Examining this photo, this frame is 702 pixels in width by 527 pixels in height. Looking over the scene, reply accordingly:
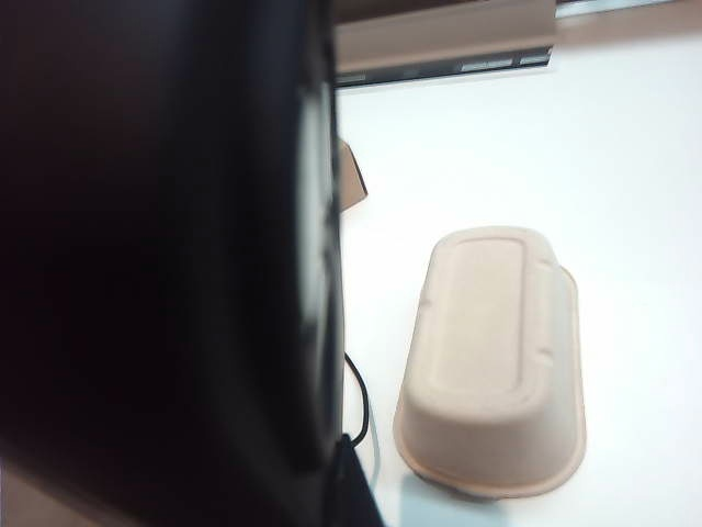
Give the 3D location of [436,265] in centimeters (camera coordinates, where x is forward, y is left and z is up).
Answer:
(34.8, -5.5, -0.2)

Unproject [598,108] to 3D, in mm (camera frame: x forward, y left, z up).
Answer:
(516, -248, 158)

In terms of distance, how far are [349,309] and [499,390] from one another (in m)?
0.17

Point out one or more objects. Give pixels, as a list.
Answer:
- phone (165, 253)

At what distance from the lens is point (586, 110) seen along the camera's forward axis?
51.8cm

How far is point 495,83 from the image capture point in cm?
61.5

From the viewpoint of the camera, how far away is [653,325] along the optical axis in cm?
32.4

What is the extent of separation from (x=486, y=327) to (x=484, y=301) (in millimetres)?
21

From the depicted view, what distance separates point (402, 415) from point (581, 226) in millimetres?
221

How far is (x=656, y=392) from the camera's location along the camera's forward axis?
29.2cm

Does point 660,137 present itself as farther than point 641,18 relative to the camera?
No

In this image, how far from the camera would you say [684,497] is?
0.820 ft

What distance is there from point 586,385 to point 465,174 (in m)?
0.26

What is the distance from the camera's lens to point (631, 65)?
1.826 feet

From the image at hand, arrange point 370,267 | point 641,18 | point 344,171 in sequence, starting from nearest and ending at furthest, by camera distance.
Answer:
point 370,267
point 344,171
point 641,18

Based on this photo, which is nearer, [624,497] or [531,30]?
[624,497]

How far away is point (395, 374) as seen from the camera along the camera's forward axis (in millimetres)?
354

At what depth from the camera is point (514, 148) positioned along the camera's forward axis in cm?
50.7
